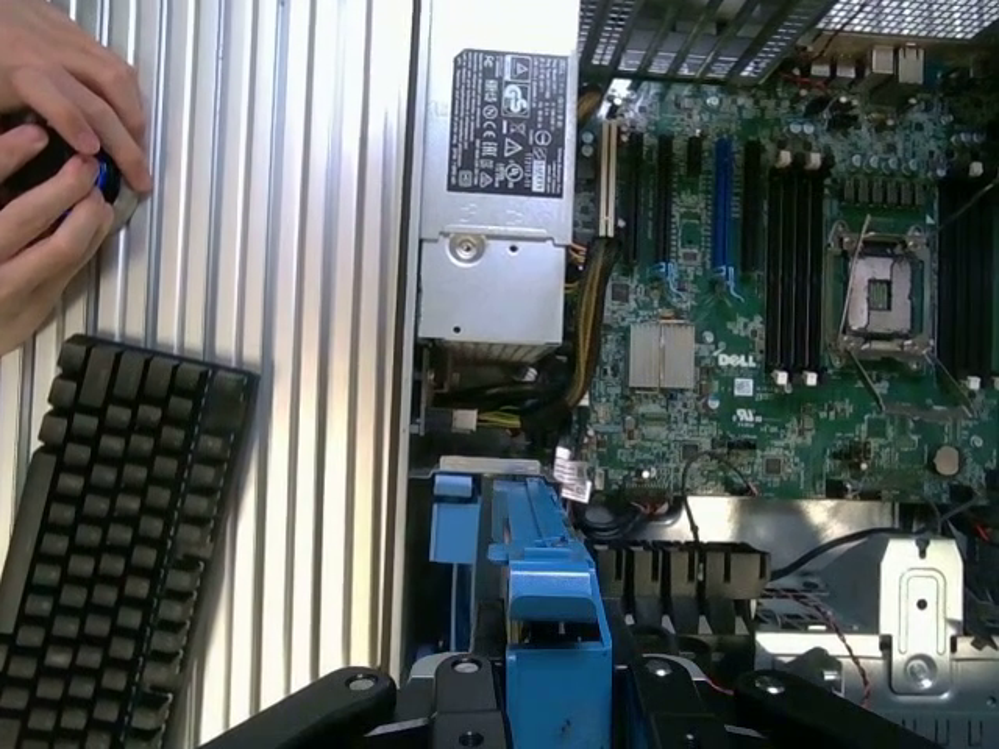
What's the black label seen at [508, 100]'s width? 49 mm.
